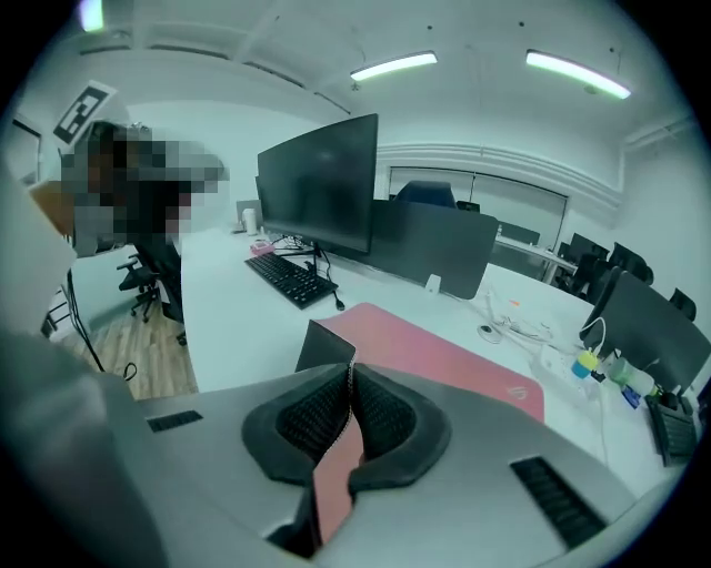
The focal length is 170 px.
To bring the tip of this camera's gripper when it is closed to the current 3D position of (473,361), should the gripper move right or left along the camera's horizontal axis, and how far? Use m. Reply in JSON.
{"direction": "right", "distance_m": 0.242}

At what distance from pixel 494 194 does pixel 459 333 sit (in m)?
3.45

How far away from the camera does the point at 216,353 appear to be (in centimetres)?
25.7

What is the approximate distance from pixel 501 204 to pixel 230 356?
3.85 metres

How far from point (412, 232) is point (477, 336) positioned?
334 millimetres

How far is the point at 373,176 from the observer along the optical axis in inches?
14.59

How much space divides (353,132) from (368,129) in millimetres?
42

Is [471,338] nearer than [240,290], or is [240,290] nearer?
[471,338]

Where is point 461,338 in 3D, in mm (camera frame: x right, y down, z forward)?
(241, 132, 326)

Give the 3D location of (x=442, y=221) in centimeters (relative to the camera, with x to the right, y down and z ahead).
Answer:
(24.2, -16.2, 41.2)

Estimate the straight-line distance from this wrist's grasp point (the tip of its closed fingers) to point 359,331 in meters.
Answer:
0.24

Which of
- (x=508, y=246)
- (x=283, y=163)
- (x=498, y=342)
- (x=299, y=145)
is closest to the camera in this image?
(x=498, y=342)

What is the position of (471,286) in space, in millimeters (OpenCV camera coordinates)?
(335, 18, 420)

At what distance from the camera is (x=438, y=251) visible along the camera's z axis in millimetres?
449

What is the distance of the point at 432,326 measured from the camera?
14.30 inches

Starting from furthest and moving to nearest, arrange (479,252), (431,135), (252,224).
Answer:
(431,135), (252,224), (479,252)

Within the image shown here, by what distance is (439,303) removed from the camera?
448mm

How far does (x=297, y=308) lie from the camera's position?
1.302 ft

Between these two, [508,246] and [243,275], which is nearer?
[243,275]

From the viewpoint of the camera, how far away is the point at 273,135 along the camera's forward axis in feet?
6.51

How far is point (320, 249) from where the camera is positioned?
2.394 feet

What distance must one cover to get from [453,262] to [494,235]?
0.13 meters

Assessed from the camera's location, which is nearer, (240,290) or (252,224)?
(240,290)

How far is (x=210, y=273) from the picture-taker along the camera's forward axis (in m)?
0.54

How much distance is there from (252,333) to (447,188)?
48.97 inches

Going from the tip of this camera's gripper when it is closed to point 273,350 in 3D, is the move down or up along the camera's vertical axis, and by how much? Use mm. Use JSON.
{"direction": "down", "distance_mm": 79}

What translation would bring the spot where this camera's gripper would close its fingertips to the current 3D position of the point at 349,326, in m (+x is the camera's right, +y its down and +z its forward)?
(-0.003, 0.046, 0.243)
